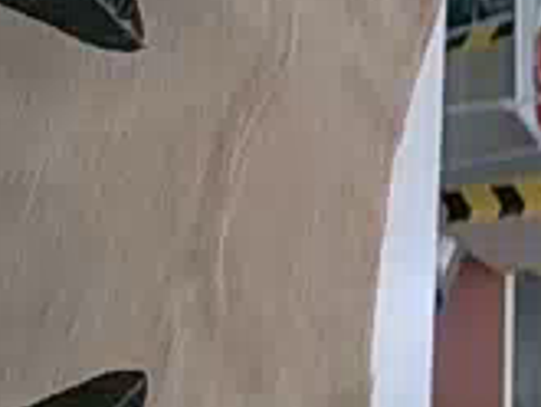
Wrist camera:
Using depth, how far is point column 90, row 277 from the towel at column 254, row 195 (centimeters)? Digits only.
10.4
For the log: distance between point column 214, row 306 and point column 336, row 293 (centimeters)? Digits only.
9.8
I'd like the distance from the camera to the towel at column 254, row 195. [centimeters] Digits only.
38.2
